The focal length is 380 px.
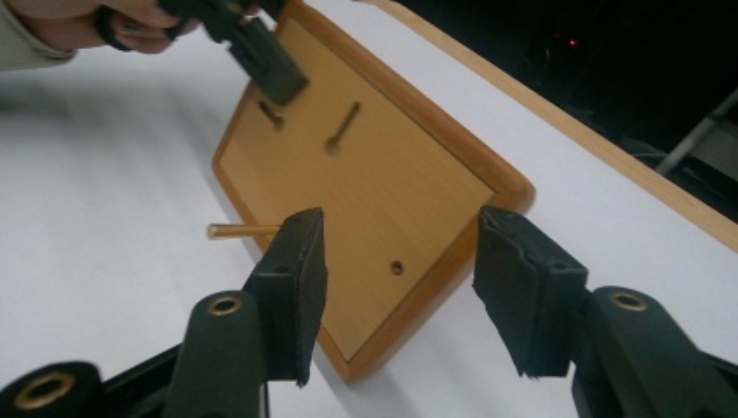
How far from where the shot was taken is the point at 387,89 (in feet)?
0.565

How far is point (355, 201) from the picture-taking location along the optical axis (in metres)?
0.182

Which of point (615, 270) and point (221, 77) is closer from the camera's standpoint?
point (615, 270)

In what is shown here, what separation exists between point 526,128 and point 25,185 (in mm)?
415

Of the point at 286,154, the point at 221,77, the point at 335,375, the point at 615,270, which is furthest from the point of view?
the point at 221,77

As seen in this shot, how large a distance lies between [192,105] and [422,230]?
0.239 m

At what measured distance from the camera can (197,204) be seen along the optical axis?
23.9cm

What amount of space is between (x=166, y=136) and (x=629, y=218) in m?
0.383

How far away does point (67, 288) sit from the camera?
187mm

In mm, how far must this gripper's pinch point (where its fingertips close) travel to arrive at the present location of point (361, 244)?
68

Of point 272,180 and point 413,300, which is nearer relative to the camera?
point 413,300

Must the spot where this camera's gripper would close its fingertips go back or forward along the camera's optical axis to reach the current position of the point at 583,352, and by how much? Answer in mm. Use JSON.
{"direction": "back", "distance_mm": 45}

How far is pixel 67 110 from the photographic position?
0.887 ft

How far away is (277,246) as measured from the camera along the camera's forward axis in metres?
0.080

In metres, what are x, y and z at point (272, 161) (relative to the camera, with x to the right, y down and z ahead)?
(-0.055, -0.027, 0.218)

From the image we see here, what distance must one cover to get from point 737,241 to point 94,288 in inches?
20.14

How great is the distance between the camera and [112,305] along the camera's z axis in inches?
7.32

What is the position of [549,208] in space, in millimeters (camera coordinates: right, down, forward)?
(150, 0, 312)

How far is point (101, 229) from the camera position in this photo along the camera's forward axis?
21.3cm

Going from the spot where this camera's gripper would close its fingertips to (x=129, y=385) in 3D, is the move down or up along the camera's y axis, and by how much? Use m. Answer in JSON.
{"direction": "down", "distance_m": 0.021}

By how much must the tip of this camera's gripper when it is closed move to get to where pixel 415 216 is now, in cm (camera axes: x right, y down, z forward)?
(1.1, -0.3, 5.0)

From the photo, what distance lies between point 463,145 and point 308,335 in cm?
10.1

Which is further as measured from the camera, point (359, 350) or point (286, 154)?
point (286, 154)

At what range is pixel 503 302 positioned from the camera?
8.3cm

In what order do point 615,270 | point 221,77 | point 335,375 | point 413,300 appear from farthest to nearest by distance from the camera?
1. point 221,77
2. point 615,270
3. point 335,375
4. point 413,300

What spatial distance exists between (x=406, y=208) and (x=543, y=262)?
96mm

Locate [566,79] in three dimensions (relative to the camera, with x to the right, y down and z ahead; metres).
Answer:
(0.832, -0.543, 1.579)
